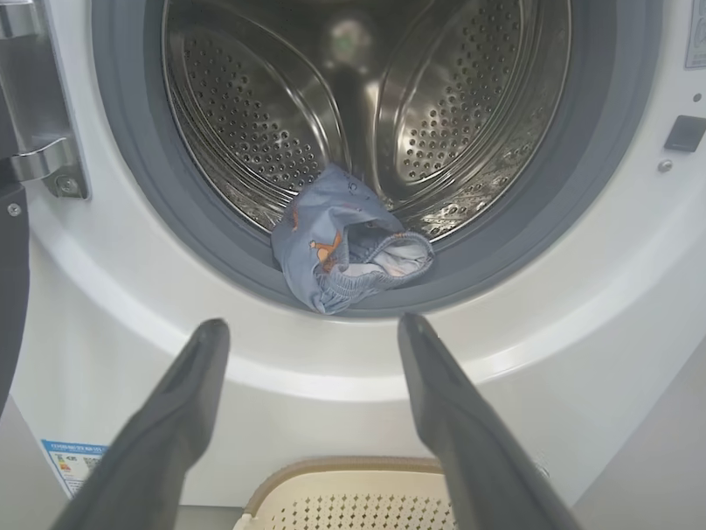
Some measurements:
What distance is pixel (535, 155) from the camera at?
1. 0.066 m 2. 0.201 m 3. 0.350 m 4. 0.115 m
-> 3.
What distance is pixel (114, 264) from the camera at?
1. 0.777 m 2. 0.496 m 3. 0.202 m 4. 0.317 m
-> 4.
What distance is pixel (377, 502) from the camera at?
1. 0.448 m 2. 0.276 m
-> 1.
What distance is pixel (547, 359) from the camera at?
1. 0.230 m 2. 0.366 m
-> 2.
What distance is pixel (110, 419) from the camera at?
1. 0.821 m 2. 0.565 m 3. 0.389 m 4. 0.267 m
-> 3.
What distance is pixel (101, 204) from the camera at?
1. 0.548 m 2. 0.291 m
-> 2.
